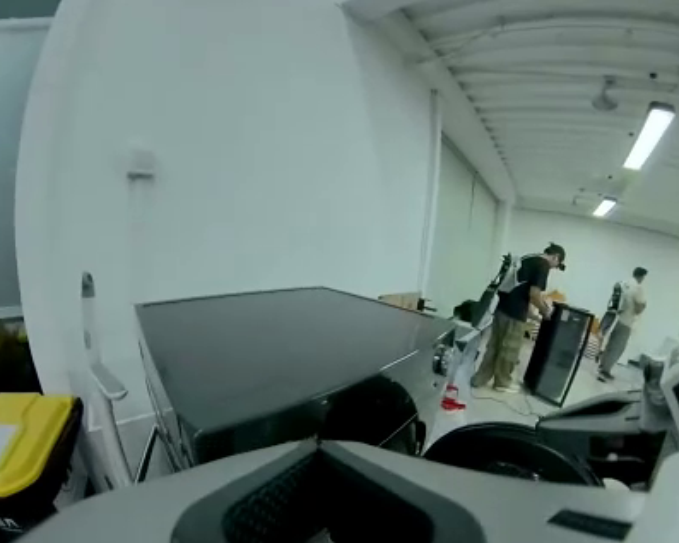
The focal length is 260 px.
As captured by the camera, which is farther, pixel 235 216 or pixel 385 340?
pixel 235 216

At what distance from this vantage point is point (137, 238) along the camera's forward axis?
0.649 meters

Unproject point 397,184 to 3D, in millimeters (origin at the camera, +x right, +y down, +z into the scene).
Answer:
(382, -576, 1689)

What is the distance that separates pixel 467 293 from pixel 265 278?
379.1 cm

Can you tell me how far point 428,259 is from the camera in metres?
2.104

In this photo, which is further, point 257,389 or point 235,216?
point 235,216

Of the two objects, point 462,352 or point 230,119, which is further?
point 462,352

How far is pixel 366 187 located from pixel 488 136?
2.466 meters

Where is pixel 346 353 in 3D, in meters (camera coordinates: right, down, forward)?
(0.011, 0.113, 0.344)

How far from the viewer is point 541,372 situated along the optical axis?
228.0cm

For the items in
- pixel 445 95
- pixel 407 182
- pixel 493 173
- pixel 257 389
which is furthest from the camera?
pixel 493 173

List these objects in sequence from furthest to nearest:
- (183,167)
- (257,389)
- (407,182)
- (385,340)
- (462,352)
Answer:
(407,182) → (462,352) → (183,167) → (385,340) → (257,389)

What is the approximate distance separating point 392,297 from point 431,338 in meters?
1.350

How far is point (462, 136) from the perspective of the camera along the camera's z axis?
2.627m

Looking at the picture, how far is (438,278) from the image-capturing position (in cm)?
284.8

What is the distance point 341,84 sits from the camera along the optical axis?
1.202 meters

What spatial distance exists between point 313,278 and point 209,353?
3.064 feet

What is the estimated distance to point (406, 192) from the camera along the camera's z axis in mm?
1784

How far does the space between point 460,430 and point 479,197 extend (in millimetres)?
4060

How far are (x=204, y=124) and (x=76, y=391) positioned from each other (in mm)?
955

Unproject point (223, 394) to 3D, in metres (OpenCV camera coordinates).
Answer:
(-0.109, 0.114, 0.209)

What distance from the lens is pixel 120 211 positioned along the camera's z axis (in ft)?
1.980

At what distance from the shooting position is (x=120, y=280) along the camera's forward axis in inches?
24.31
